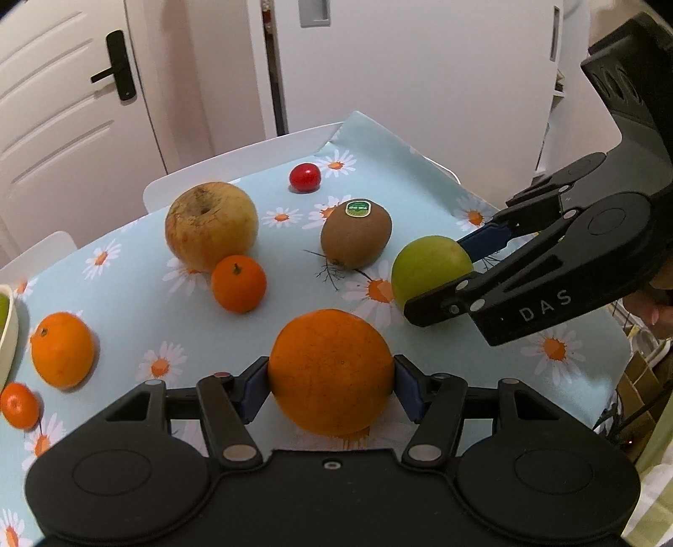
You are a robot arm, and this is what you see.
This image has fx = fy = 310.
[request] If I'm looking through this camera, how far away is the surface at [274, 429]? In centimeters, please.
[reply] 15.6 centimeters.
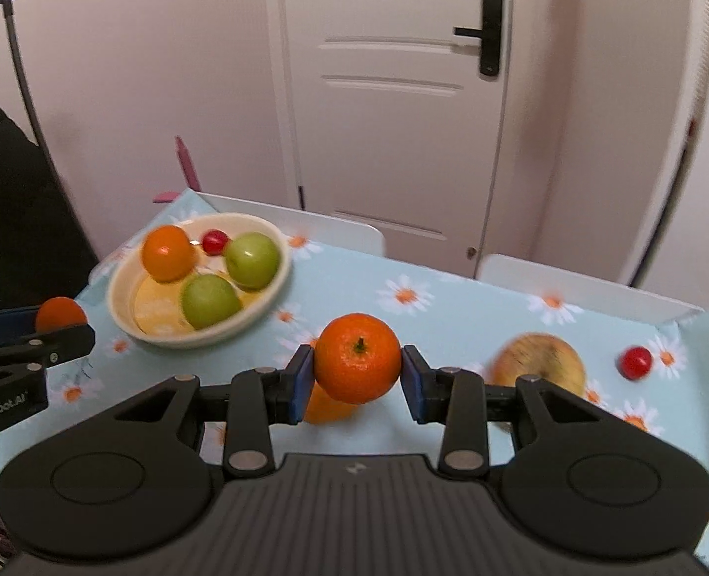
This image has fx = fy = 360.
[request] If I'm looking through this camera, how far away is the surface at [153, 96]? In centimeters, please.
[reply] 76.8 centimeters.
